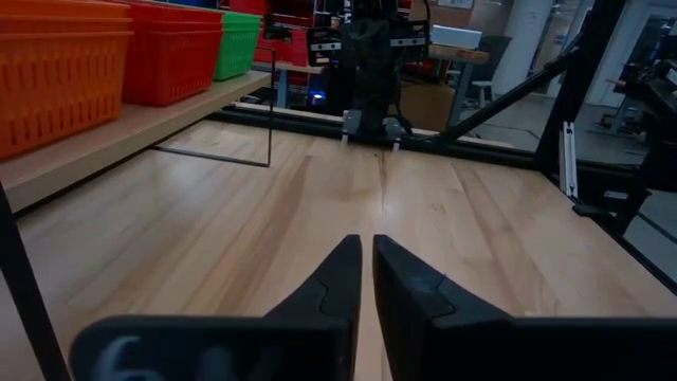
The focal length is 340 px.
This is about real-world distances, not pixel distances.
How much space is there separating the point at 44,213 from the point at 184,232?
15.5 cm

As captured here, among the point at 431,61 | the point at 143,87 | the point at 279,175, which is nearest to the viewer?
the point at 143,87

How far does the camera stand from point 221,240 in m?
0.369

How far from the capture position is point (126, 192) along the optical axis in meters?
0.434

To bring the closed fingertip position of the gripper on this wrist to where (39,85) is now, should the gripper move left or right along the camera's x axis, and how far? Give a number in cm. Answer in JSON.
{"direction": "left", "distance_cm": 15.9}

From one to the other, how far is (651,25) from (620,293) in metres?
6.613

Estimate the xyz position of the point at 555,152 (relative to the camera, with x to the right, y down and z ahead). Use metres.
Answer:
(0.435, -0.082, 0.687)

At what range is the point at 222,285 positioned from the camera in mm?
312

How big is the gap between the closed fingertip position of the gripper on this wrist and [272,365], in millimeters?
77

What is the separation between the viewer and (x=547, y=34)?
478.5 centimetres

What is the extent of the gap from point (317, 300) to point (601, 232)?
59.4cm

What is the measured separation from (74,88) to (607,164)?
92.6cm

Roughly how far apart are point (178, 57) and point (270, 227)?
20.4 cm

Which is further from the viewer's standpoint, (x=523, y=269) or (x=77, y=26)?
(x=523, y=269)

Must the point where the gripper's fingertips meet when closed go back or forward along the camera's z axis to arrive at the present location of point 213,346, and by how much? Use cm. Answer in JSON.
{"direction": "back", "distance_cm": 7.6}

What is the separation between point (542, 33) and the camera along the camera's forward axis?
15.705ft

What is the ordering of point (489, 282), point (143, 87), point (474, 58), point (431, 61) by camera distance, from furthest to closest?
point (431, 61) → point (474, 58) → point (489, 282) → point (143, 87)

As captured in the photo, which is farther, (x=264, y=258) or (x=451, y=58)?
(x=451, y=58)

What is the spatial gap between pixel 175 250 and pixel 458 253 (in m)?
0.316

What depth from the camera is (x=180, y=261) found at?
13.08 inches

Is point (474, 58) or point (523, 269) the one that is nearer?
point (523, 269)

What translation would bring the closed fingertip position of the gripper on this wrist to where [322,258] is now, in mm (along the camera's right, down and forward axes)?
(-30, 50, 256)

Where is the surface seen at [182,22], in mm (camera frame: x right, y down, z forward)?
(-123, -133, 265)

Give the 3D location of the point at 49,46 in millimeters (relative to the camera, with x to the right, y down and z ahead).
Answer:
(-143, -73, 167)

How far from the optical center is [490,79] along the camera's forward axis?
388.4cm

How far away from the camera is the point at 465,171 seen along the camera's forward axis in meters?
0.655

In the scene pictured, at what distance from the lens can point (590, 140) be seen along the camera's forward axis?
473.9 cm
